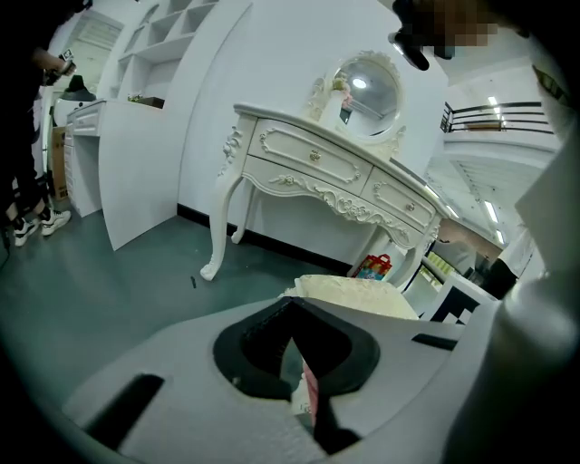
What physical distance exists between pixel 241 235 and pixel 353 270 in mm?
879

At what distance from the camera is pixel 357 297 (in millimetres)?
262

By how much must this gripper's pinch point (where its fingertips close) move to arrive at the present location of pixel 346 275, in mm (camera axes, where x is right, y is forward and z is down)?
(469, 944, 336)

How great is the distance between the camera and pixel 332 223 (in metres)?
0.922

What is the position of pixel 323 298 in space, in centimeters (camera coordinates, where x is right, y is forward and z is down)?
(6.3, 23.6, 13.1)

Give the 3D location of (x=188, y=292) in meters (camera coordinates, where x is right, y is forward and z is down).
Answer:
(-0.466, 0.510, 0.291)

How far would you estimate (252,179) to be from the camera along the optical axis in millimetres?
414

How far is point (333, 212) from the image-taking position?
0.892 metres

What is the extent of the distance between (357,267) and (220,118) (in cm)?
140.2

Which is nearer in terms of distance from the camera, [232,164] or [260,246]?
[232,164]

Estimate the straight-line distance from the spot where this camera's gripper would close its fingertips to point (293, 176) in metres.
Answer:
0.361

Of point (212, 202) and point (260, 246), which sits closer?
point (212, 202)

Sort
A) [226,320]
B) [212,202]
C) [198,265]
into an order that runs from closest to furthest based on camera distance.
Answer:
[226,320] < [212,202] < [198,265]

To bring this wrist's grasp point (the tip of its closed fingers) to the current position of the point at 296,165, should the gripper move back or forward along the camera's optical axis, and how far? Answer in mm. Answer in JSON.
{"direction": "forward", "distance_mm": 274}

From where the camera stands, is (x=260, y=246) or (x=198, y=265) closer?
(x=198, y=265)

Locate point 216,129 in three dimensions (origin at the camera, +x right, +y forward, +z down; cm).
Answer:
(-46.6, 69.2, -64.0)

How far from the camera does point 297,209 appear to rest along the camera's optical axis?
896 millimetres

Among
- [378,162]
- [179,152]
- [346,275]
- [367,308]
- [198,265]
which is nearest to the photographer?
[367,308]

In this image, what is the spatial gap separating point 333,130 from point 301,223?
2.140 ft

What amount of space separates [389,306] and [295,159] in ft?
1.532

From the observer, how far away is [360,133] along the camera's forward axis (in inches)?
26.14

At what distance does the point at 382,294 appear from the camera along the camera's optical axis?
30.1cm

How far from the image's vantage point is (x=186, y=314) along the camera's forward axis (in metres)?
0.425

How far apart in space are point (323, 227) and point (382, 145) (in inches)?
25.74

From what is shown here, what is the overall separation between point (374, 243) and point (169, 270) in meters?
1.253

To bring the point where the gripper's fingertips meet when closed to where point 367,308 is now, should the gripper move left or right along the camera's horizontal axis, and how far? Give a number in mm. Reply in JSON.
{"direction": "right", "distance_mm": 154}

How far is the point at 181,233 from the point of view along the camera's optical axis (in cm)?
79.3
